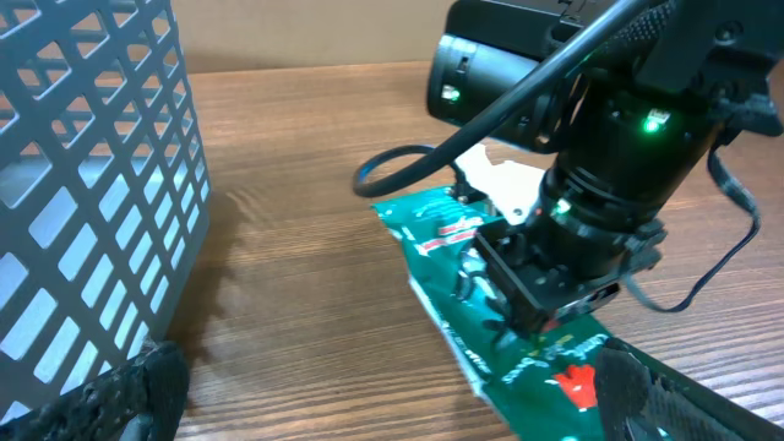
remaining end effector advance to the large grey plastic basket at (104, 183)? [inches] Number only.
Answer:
4.4
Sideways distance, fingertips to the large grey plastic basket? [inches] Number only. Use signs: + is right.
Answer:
-5.6
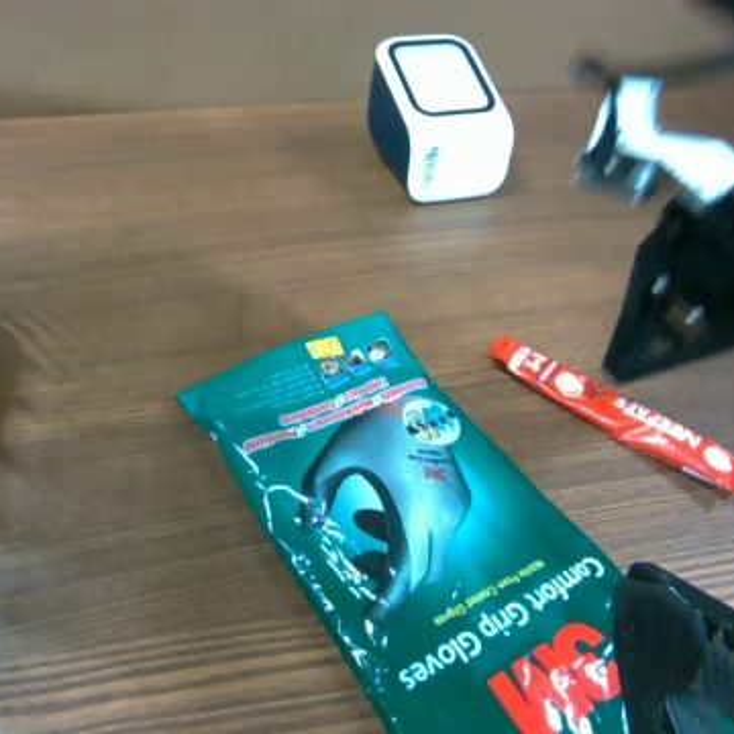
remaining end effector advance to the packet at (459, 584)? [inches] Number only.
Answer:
5.7
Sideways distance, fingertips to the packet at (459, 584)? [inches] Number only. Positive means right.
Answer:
3.1
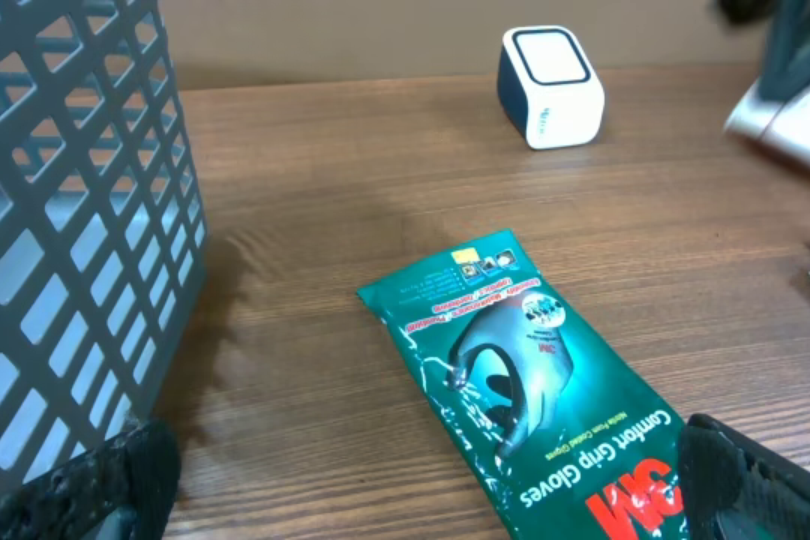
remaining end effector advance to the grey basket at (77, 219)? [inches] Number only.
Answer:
4.4
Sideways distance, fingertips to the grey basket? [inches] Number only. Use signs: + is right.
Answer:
-5.6
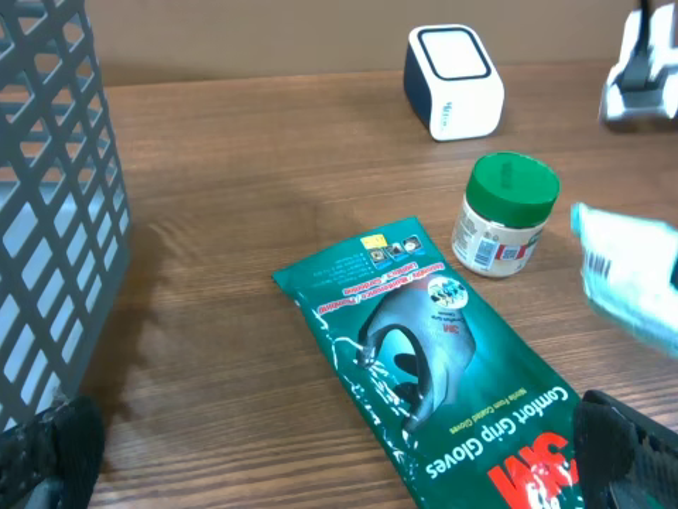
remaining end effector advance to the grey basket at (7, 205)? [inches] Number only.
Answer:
4.4
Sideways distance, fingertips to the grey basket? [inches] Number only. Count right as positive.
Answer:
-5.5
